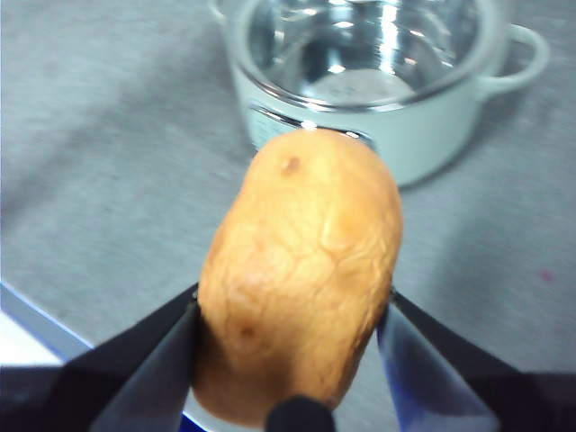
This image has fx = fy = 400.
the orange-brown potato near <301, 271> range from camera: 9cm.
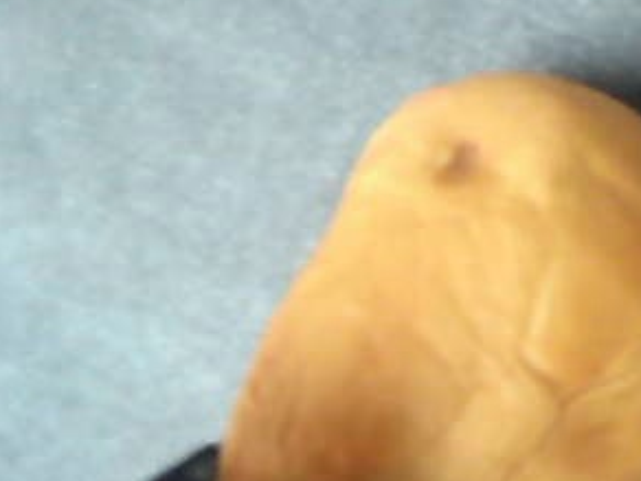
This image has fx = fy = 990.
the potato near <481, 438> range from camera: 10cm.
